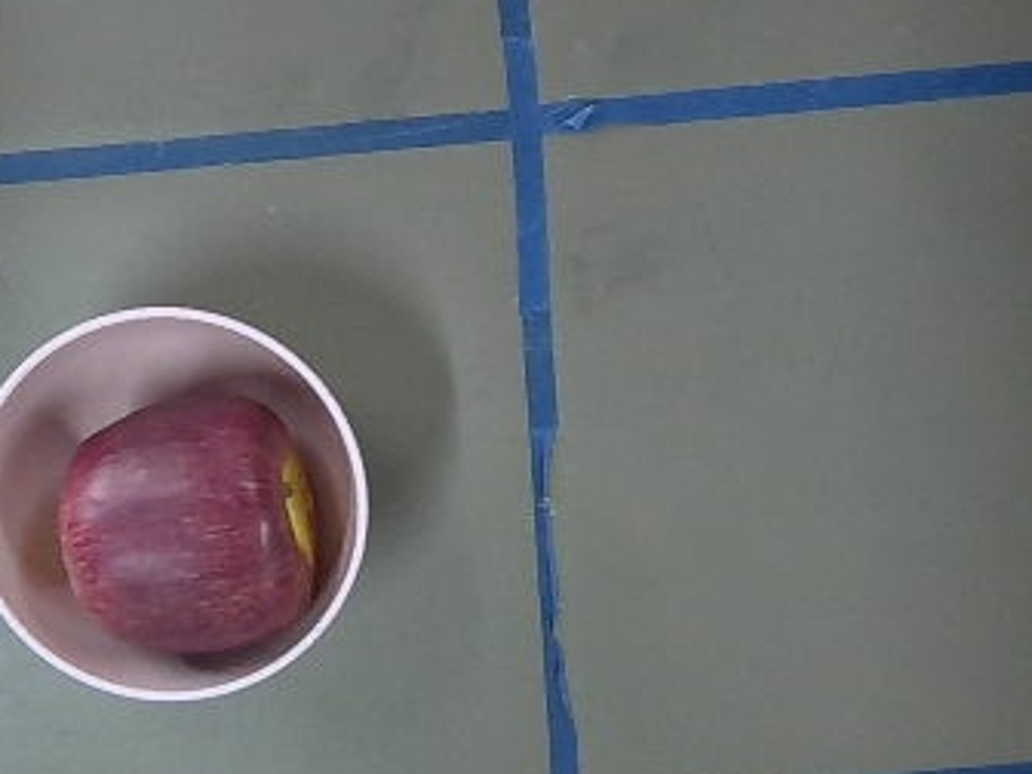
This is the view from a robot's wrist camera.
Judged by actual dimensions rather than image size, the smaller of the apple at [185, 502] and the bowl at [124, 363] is the apple.
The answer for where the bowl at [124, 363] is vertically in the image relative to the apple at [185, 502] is up.
